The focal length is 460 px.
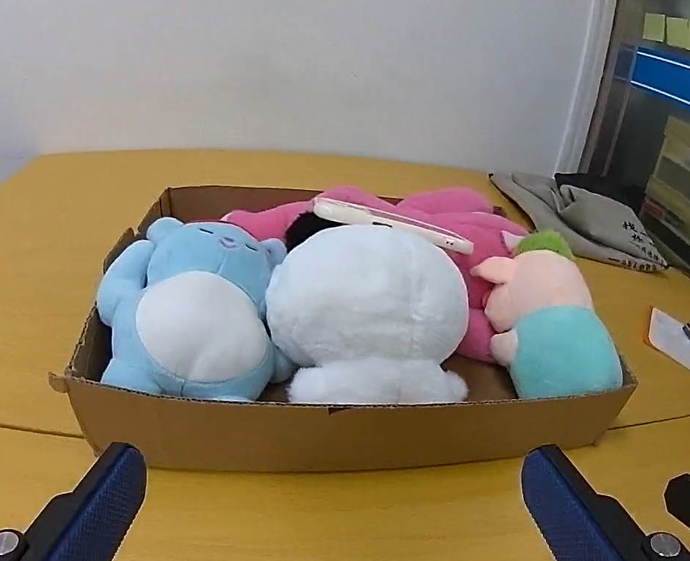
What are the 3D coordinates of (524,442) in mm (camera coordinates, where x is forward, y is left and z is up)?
(327, -145, -127)

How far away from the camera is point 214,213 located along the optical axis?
0.57m

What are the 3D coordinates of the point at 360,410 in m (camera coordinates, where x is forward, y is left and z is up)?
(0.269, -0.009, -0.079)

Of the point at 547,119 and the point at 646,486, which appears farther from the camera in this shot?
the point at 547,119

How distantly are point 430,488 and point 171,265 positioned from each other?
0.847 ft

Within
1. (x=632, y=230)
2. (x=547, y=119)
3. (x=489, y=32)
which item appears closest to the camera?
(x=632, y=230)

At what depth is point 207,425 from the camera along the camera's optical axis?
262mm

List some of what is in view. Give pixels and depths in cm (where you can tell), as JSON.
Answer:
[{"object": "cardboard box", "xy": [341, 432], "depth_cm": 28.0}, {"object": "white case", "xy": [393, 223]}]

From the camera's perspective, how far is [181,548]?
0.24 m

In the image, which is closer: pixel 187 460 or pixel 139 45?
pixel 187 460

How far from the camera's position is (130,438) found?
0.876 ft

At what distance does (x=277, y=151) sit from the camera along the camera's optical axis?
0.99 meters

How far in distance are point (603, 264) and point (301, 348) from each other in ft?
2.06

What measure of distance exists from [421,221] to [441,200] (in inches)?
3.29

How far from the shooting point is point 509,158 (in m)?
1.06

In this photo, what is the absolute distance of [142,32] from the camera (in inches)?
31.25

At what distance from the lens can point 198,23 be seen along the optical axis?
0.81 m

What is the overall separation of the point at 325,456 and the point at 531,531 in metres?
0.17
